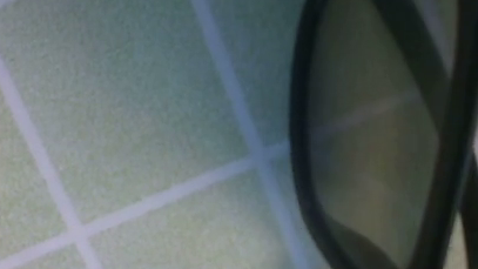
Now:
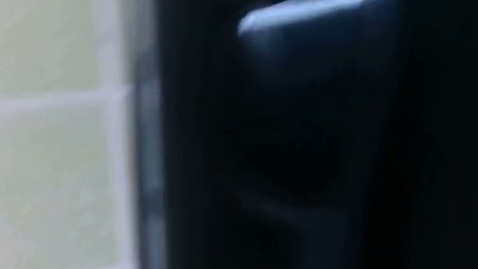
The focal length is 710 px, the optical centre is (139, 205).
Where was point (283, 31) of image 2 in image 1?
out of view
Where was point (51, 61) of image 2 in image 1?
out of view
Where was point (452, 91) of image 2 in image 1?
out of view
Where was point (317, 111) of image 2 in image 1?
out of view
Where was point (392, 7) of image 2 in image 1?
out of view
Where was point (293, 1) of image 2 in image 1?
out of view
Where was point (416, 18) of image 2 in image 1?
out of view
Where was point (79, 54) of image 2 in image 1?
out of view
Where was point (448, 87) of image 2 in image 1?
out of view
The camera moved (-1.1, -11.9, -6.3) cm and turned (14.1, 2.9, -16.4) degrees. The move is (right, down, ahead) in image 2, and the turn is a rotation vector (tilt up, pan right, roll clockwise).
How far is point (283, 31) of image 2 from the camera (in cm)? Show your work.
Same point in image 1: out of view, so can't triangulate
Depth ≈ 15.4 cm
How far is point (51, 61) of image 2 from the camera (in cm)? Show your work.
Same point in image 1: out of view, so can't triangulate
Depth ≈ 18.9 cm
